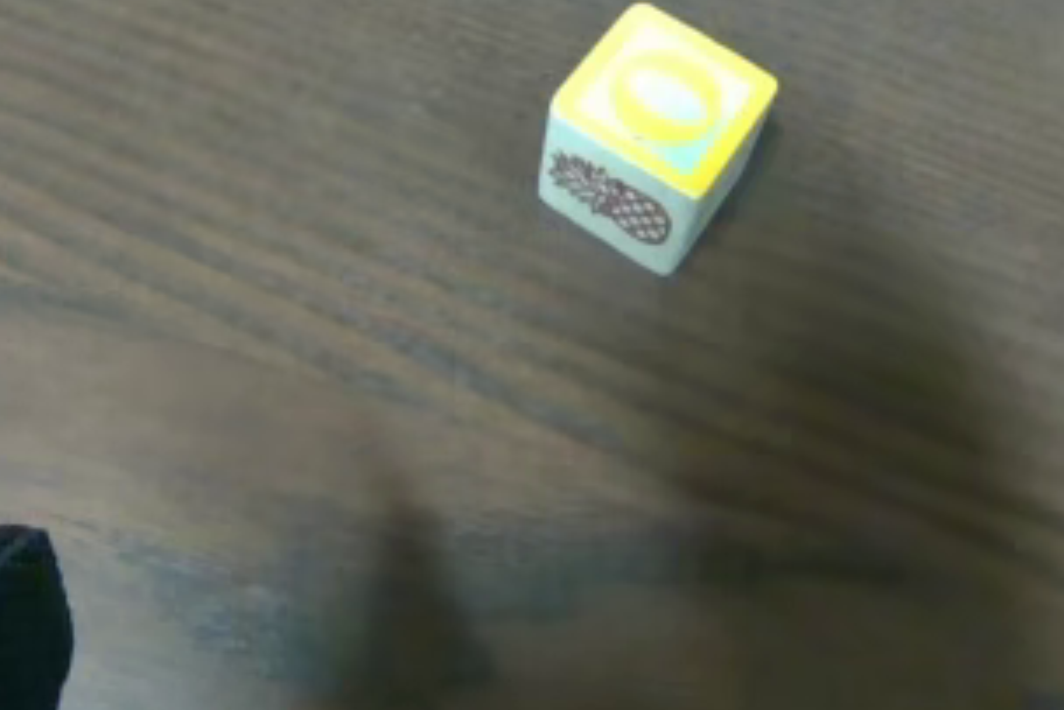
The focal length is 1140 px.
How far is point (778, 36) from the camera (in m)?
0.241
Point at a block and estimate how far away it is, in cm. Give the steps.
Position in the image: (663, 99)
Endpoints: (589, 228), (706, 41)
Size in pixels = sqrt((706 - 589)^2 + (228 - 41)^2) = 221 px
True size: about 3.9 cm
Distance from the camera = focal length * true size / size in pixels = 1140 * 3.9 / 221 = 20.1 cm
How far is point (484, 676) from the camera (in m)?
0.172
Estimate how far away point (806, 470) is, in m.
0.193
